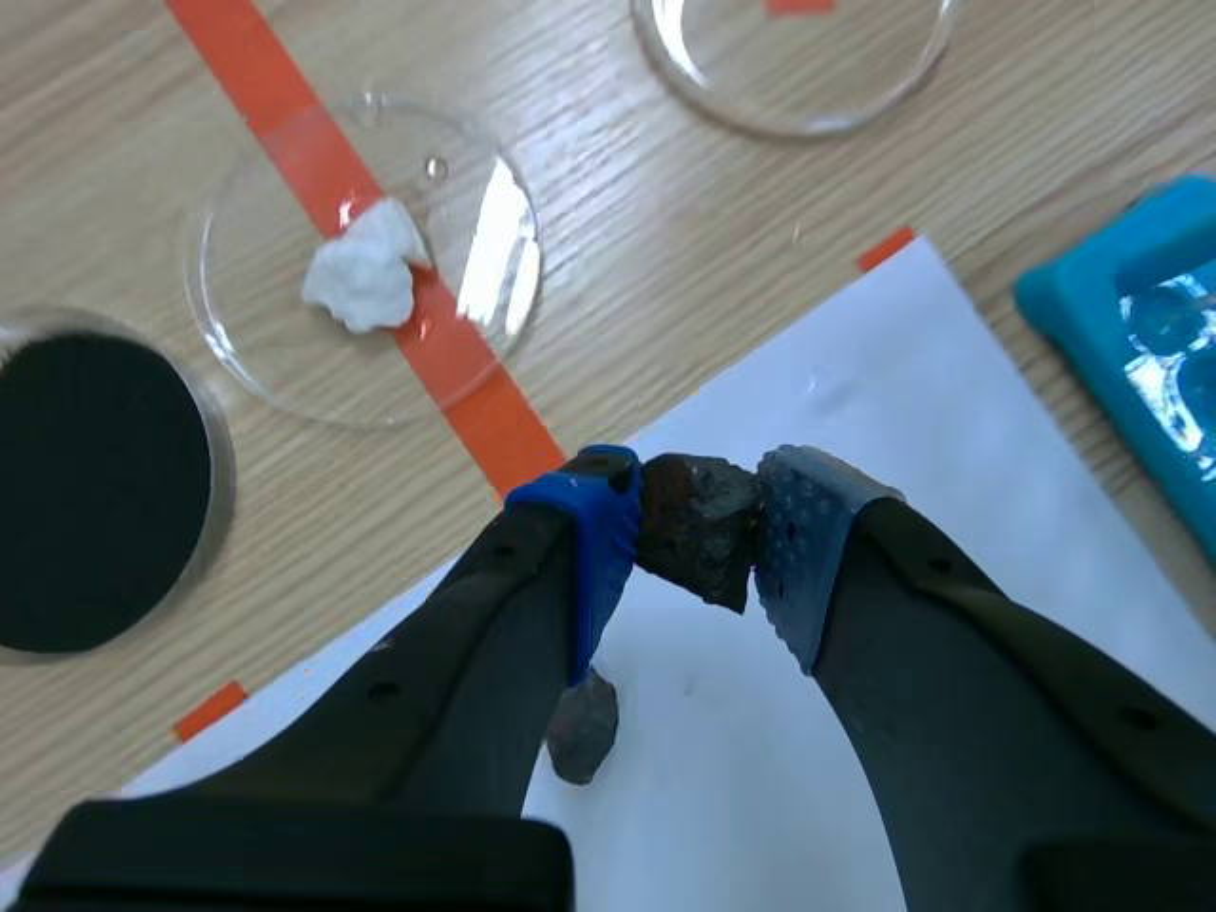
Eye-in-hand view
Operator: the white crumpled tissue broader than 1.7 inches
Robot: no
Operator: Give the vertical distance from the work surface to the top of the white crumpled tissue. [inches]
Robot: around 0.6 inches
